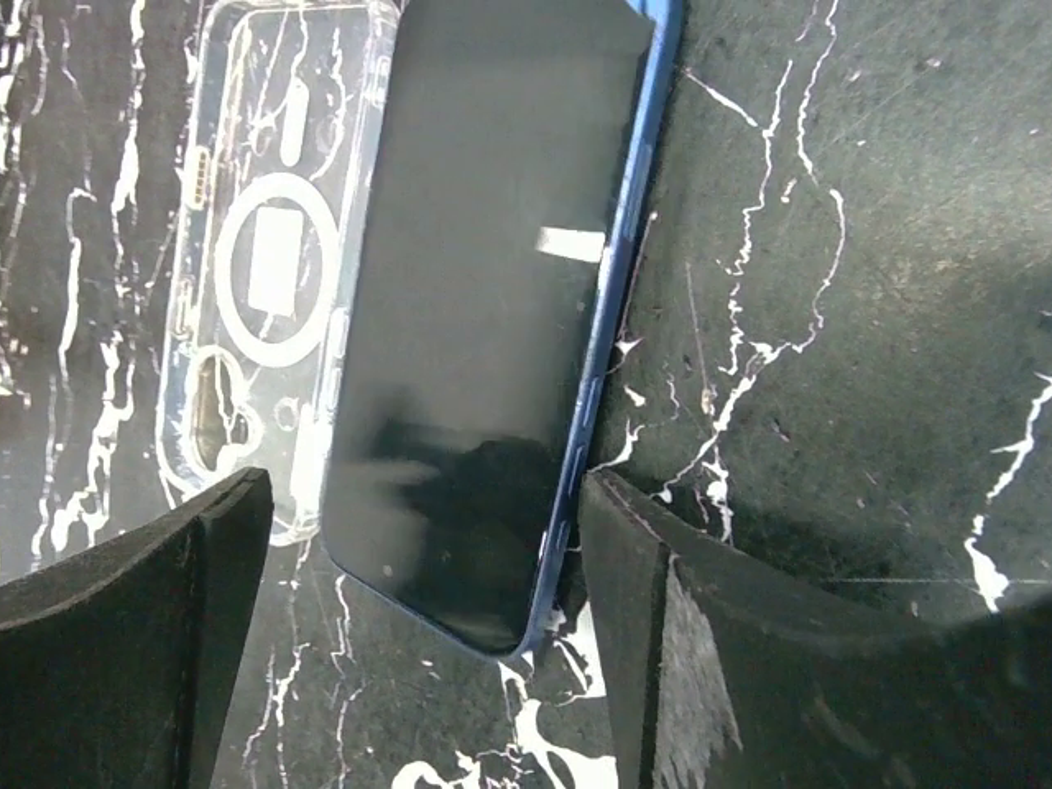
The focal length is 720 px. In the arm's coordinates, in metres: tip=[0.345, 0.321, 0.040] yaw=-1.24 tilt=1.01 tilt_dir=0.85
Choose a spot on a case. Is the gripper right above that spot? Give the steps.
Case: at (296, 53)
Spot straight below the gripper: (475, 475)
Gap right in the picture ≈ -0.064 m
Gap up in the picture ≈ 0.114 m
Picture right, in the arm's axes = (cos(yaw), sin(yaw)) = (cos(-1.24), sin(-1.24)) = (0.325, -0.946)
Picture up, in the arm's axes = (-sin(yaw), cos(yaw)) = (0.946, 0.325)
Move = gap right × picture right + gap up × picture up = -0.064 × (0.325, -0.946) + 0.114 × (0.946, 0.325) = (0.087, 0.098) m
Goal = tip + move = (0.345, 0.321) + (0.087, 0.098) = (0.432, 0.419) m
Length of the move = √(0.087² + 0.098²) = 0.131 m
Lined up (within 0.02 m)? 0.131 ≥ 0.02, so no
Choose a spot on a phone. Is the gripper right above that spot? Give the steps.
Phone: at (528, 78)
Spot straight below the gripper: (475, 475)
Gap right in the picture ≈ 0.013 m
Gap up in the picture ≈ 0.087 m
Picture right, in the arm's axes = (cos(yaw), sin(yaw)) = (cos(-1.24), sin(-1.24)) = (0.325, -0.946)
Picture up, in the arm's axes = (-sin(yaw), cos(yaw)) = (0.946, 0.325)
Move = gap right × picture right + gap up × picture up = 0.013 × (0.325, -0.946) + 0.087 × (0.946, 0.325) = (0.087, 0.016) m
Goal = tip + move = (0.345, 0.321) + (0.087, 0.016) = (0.432, 0.337) m
Length of the move = √(0.087² + 0.016²) = 0.088 m
Lined up (within 0.02 m)? 0.088 ≥ 0.02, so no
